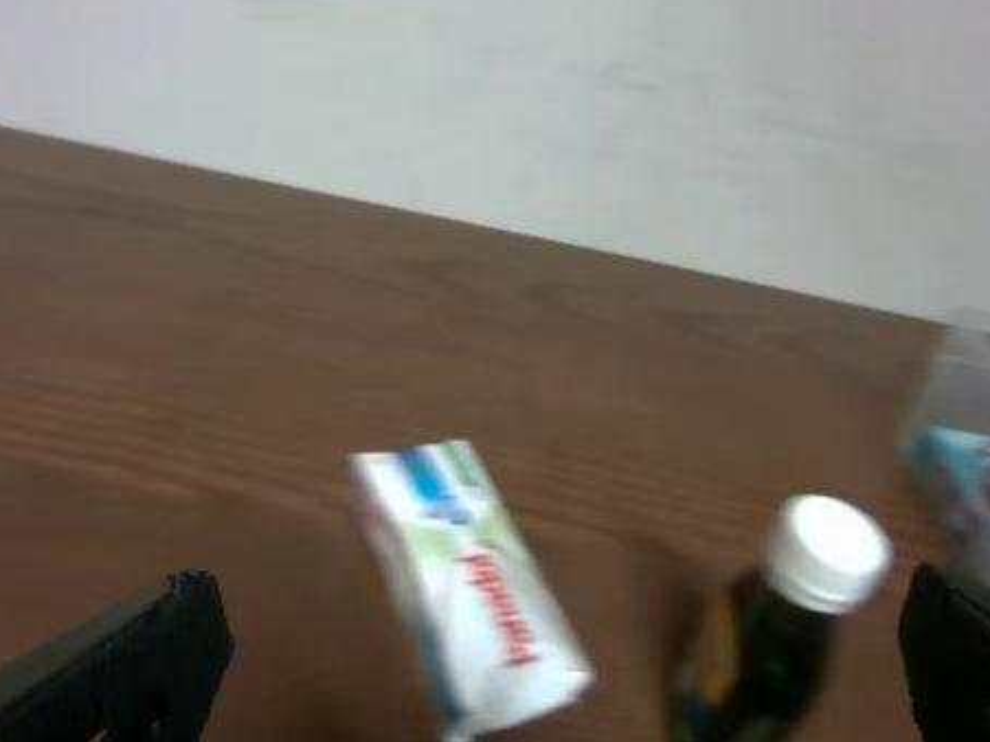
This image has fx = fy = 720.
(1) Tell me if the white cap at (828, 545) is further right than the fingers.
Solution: Yes
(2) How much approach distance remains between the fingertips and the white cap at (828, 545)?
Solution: The white cap at (828, 545) is 9.3 centimeters ahead.
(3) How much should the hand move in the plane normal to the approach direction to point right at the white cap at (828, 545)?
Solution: The gripper should go 8.3 centimeters to the right and 7.2 centimeters down.
